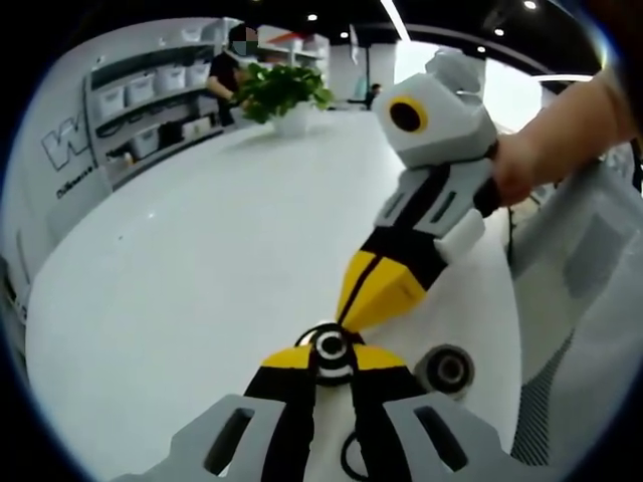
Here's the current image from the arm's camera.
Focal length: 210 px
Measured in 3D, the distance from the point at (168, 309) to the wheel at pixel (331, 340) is 16.3 centimetres.
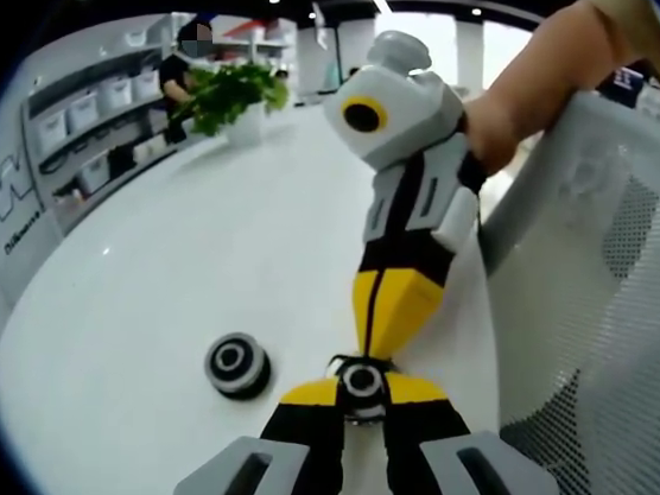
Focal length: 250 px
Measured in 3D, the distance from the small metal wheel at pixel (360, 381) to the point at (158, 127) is 298.5 centimetres.
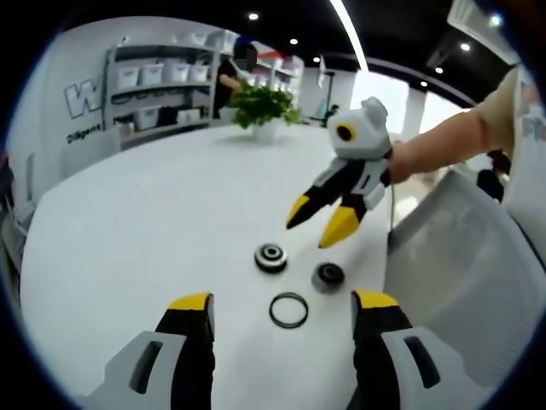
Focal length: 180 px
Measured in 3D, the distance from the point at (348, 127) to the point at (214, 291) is 25.4 centimetres.
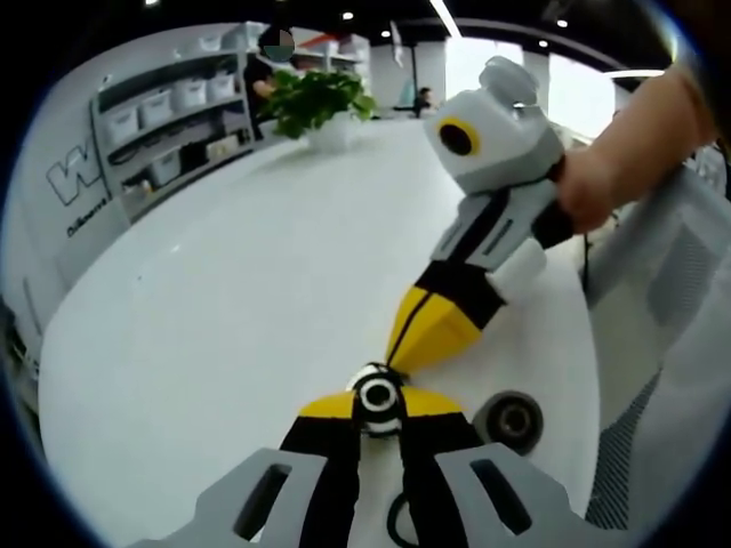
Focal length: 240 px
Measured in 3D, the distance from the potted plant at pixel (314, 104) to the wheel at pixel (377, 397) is 72.5 centimetres.
